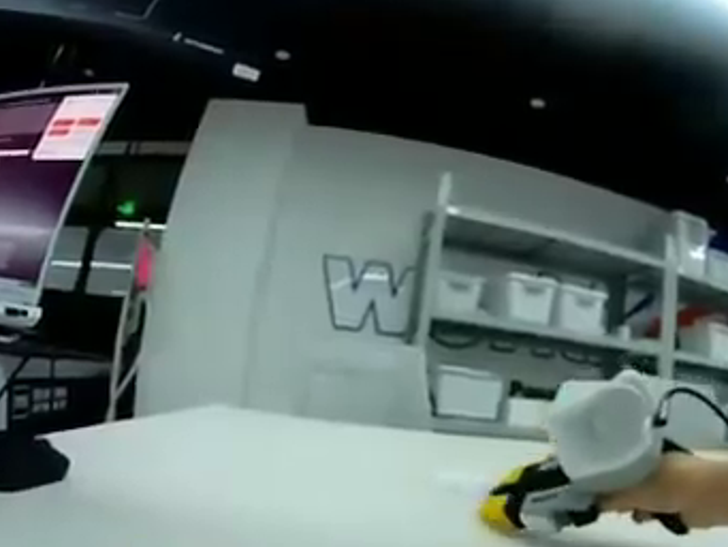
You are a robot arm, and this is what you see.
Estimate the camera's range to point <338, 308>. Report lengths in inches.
118.5 inches
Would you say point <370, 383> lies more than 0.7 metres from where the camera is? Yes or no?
Yes
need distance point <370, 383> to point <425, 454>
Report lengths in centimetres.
72.7 centimetres
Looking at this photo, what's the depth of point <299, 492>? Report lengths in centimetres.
41.2 centimetres
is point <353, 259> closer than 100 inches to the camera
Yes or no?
No
